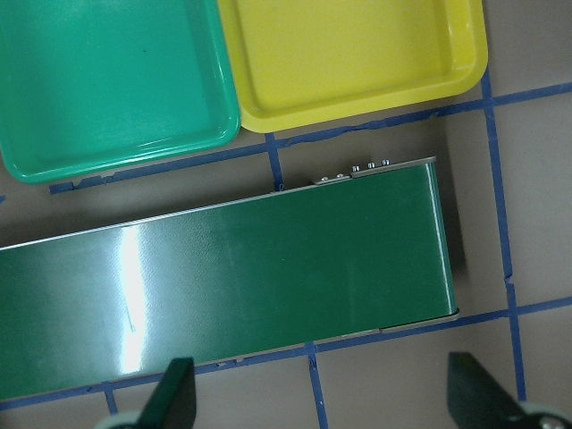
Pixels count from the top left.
fingertips to the teal-green tray at pixel (x=112, y=84), full move in tool frame pls
left by 19.8 cm, then up by 16.3 cm, then forward by 29.7 cm
